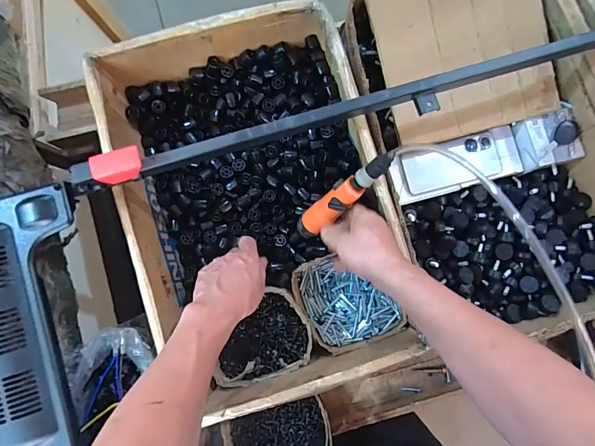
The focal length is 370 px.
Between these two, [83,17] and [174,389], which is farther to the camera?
[83,17]

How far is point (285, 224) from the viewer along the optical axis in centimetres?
65.6

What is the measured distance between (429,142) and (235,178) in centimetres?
31.5

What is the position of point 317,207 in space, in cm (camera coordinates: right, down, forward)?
(3.2, -2.3, 56.4)

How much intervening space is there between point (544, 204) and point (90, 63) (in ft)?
2.35

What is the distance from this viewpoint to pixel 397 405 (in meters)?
0.66

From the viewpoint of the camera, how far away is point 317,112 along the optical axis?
46.8cm

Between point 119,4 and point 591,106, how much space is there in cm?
154.8

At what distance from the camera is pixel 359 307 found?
0.60 m

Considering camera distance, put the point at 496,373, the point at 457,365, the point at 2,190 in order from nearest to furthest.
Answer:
the point at 496,373
the point at 457,365
the point at 2,190

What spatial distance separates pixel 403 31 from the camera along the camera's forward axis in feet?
1.85

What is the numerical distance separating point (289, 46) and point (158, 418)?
1.799 feet

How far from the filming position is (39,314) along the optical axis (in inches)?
17.73

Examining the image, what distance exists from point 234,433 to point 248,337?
6.35 inches

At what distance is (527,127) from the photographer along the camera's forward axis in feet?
1.88

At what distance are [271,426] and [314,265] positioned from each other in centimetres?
28.6

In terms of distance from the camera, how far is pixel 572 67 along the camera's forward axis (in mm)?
543

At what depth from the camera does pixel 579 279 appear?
0.56m

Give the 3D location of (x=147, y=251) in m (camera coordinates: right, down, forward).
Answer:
(-0.200, 0.039, 0.523)

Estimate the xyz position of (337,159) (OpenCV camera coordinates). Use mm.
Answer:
(66, -103, 599)

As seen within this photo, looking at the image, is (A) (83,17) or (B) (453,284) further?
(A) (83,17)

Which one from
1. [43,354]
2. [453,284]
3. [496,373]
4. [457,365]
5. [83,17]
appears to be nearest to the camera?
[496,373]

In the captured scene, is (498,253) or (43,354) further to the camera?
(498,253)
